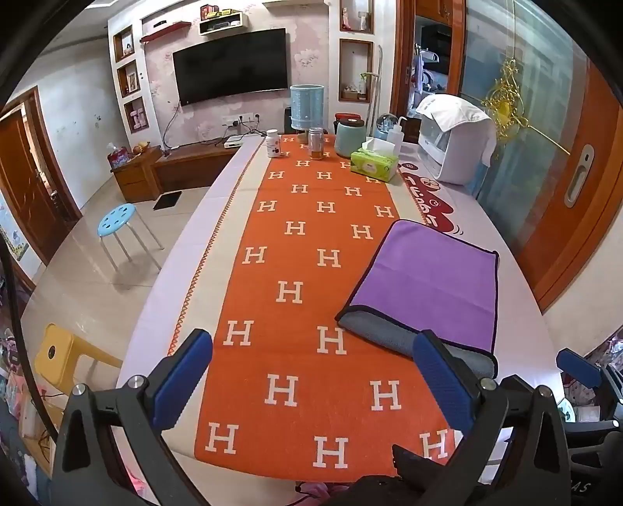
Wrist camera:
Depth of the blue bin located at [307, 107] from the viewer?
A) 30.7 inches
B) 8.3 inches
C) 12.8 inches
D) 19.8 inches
A) 30.7 inches
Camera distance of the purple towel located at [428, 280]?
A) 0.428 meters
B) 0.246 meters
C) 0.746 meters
A) 0.428 meters
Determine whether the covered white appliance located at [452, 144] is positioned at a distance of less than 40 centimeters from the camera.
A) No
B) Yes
A) No
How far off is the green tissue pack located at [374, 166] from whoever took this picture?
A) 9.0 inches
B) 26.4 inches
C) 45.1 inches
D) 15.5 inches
B) 26.4 inches
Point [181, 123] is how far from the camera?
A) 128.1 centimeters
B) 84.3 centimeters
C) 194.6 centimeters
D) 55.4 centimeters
C) 194.6 centimeters
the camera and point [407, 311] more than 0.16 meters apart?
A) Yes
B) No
A) Yes
